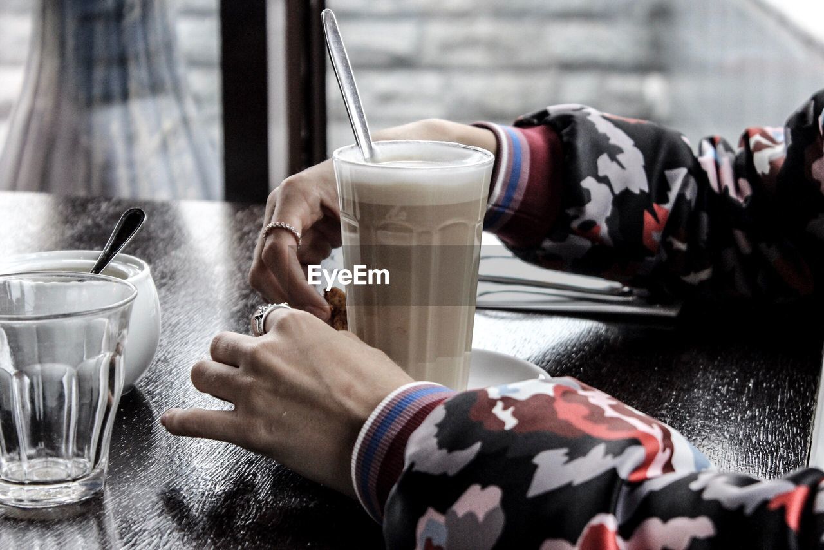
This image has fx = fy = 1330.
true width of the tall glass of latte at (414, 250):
8 cm.
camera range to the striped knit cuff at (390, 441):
63 cm.
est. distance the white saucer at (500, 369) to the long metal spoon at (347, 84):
19 cm.
